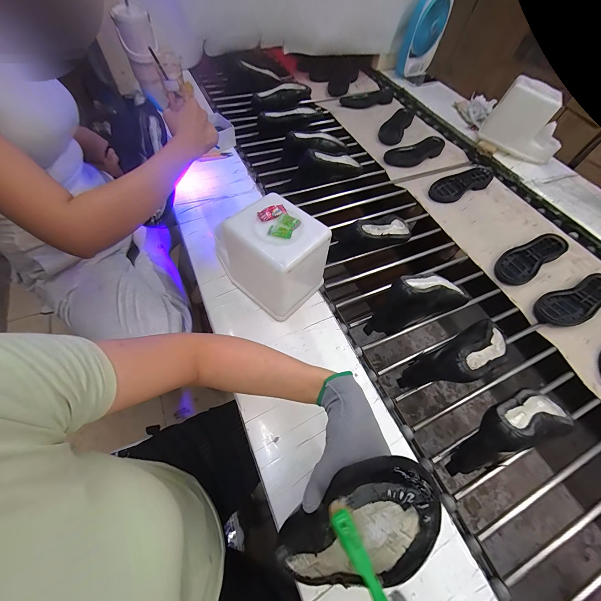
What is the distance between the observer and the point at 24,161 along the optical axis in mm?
356

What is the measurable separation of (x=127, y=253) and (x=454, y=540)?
93.2 centimetres

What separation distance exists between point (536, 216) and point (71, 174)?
129.6 cm

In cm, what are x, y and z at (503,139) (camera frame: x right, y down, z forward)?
(73.3, -58.0, 97.2)

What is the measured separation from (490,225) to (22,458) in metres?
1.040

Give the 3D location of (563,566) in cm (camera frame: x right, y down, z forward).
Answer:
(50.9, 51.4, 52.1)

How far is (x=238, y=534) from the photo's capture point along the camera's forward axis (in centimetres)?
52.8

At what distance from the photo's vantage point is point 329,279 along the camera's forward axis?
63.9cm

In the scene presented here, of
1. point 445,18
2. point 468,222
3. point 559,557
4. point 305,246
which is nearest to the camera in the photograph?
point 305,246

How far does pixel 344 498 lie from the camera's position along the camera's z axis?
0.218m

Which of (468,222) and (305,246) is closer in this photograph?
(305,246)

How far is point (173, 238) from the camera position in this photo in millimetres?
876

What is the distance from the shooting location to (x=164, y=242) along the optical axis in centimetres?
83.3

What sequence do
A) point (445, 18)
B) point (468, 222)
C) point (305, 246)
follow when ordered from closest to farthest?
1. point (305, 246)
2. point (468, 222)
3. point (445, 18)

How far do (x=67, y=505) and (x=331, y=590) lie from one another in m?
0.351

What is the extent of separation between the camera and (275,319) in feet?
1.752

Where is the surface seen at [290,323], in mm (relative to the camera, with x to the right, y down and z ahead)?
(-20, 45, 536)

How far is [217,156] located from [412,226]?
2.043ft

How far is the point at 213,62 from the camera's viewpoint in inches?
44.55

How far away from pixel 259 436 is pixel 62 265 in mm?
574

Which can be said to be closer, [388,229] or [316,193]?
[388,229]

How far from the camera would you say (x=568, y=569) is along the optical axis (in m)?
0.516

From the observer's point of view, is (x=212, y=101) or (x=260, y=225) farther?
(x=212, y=101)
